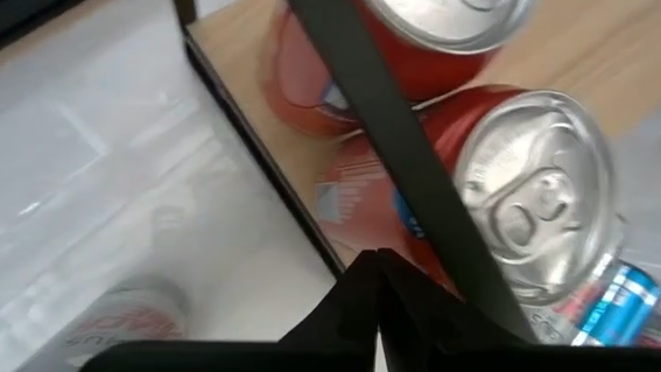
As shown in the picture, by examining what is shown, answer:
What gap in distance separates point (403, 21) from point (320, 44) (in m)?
0.027

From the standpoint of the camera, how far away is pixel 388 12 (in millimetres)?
80

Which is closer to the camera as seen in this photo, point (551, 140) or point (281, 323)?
point (551, 140)

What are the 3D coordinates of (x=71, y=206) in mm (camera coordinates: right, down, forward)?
(-147, 12, 215)

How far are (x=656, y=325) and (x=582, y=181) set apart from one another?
32.1cm

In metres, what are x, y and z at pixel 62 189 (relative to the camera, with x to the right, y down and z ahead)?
(-0.151, 0.002, 0.214)

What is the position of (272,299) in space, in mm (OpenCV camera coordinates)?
(-38, 74, 246)

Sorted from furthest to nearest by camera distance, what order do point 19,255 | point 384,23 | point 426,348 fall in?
point 19,255
point 384,23
point 426,348

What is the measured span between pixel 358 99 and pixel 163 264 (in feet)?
0.666

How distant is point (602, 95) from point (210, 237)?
0.289m

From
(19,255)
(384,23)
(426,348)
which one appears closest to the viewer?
(426,348)

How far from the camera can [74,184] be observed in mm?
216

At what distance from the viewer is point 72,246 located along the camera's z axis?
0.706 feet

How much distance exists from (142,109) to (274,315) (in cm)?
15.2

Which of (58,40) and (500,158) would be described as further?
(58,40)

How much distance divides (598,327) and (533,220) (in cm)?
24.9

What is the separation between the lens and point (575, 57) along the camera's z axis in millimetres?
260

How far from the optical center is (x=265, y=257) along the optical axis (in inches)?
9.65

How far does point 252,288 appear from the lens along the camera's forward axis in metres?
0.243

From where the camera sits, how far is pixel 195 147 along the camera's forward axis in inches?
9.21

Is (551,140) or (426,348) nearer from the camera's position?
(426,348)

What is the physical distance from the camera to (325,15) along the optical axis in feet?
0.209

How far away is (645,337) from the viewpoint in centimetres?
29.7
